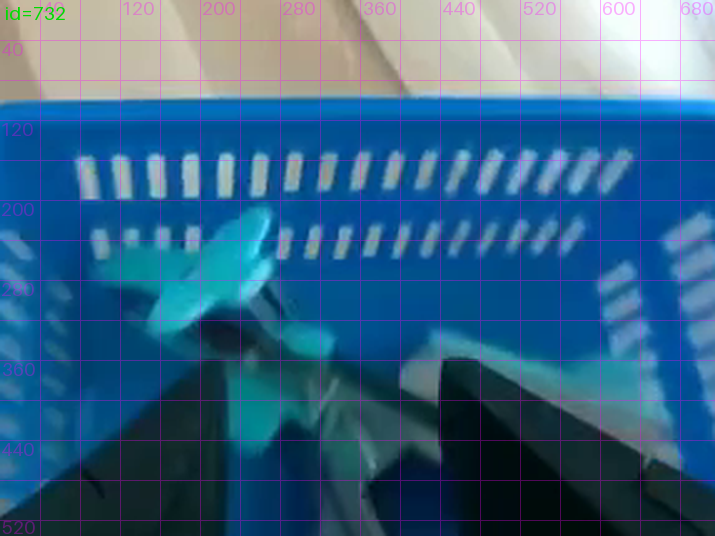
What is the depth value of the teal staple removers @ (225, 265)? 14.8 cm
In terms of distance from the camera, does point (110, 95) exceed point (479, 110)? Yes
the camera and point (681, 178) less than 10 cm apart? No
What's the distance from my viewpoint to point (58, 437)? 16.1 cm
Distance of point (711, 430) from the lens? 16.6 cm
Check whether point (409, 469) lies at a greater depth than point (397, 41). No
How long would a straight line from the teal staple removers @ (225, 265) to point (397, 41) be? 11.6 cm
